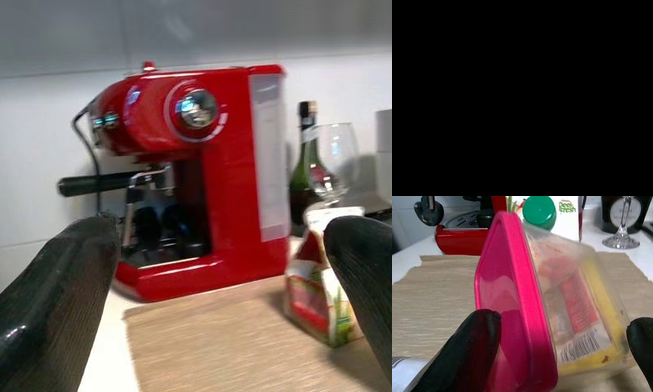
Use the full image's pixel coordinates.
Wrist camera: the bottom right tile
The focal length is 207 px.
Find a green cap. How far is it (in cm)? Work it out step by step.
Position in the image: (540, 210)
Edges: (524, 204), (556, 215)
Apparent span = √((556 − 524)² + (215 − 204)²) = 34 px
Actual span ≈ 3.0 cm
Depth = focal length × actual span ÷ apparent span = 207 × 3.0 ÷ 34 = 18.3 cm
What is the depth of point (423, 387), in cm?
5.5
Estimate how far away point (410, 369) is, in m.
0.119
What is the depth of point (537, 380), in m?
0.075
